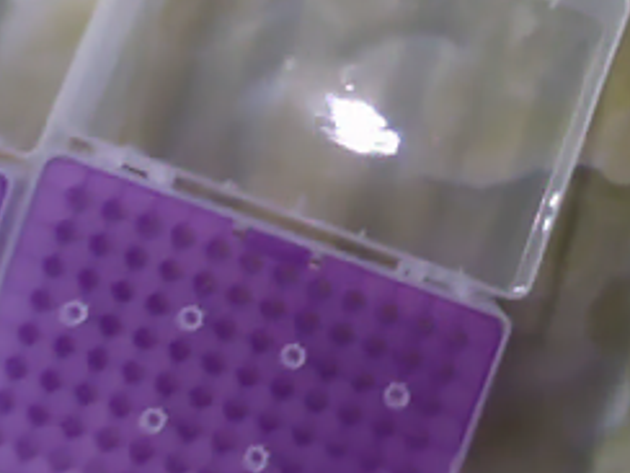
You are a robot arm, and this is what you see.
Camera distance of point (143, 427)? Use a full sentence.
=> Point (143, 427) is at a depth of 285mm.
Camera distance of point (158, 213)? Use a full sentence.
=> Point (158, 213) is at a depth of 284mm.
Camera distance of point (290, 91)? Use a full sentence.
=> Point (290, 91) is at a depth of 321mm.
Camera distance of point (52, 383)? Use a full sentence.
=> Point (52, 383) is at a depth of 287mm.
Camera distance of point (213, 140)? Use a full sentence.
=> Point (213, 140) is at a depth of 324mm.
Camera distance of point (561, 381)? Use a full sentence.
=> Point (561, 381) is at a depth of 321mm.
